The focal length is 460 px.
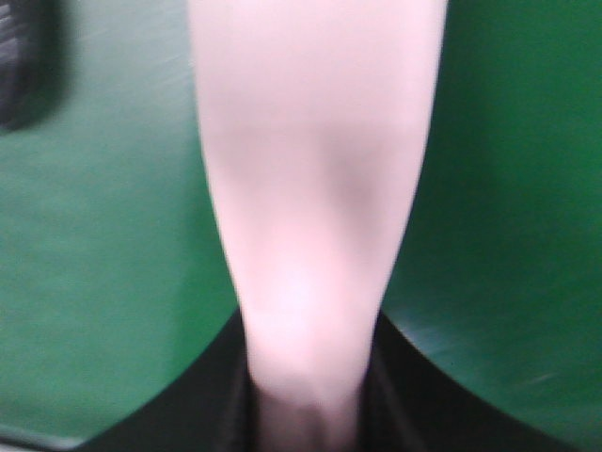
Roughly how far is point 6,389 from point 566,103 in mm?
283

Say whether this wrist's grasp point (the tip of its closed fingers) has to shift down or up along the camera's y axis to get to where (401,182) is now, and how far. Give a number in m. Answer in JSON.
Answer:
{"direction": "up", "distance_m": 0.036}

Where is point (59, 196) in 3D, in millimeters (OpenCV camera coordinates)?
(-102, -6, 198)

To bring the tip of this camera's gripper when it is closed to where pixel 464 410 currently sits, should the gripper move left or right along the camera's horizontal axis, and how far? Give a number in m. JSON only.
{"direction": "right", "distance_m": 0.024}

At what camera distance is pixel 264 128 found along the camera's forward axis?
0.08 meters

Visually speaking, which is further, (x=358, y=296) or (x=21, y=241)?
(x=21, y=241)

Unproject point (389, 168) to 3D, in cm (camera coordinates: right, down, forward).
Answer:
(1.7, -0.8, 8.9)

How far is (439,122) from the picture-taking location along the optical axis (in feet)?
0.60

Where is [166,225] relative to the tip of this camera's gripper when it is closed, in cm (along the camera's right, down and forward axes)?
(-5.8, -2.4, 8.1)

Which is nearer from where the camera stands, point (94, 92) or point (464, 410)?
point (464, 410)

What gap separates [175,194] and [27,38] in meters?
0.07

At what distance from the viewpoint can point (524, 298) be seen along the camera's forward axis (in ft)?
0.69

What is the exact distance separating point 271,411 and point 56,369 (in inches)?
7.15

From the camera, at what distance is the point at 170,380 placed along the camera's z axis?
0.23m

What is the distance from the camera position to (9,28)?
0.16 m

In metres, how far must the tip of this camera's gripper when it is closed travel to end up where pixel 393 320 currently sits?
0.11

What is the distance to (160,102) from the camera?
18.4 cm

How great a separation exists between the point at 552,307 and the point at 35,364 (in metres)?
0.24

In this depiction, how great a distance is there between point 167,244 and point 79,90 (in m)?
0.07

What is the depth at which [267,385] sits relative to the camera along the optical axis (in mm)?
94

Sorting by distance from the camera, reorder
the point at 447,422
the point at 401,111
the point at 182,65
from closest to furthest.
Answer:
the point at 447,422
the point at 401,111
the point at 182,65

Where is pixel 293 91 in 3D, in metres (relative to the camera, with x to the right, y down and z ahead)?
(-0.001, -0.021, 0.080)

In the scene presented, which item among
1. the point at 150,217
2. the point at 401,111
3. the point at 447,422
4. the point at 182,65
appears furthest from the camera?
the point at 150,217

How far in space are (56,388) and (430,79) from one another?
0.22 meters

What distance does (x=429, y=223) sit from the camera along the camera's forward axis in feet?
0.65

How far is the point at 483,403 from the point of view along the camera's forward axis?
0.235 ft
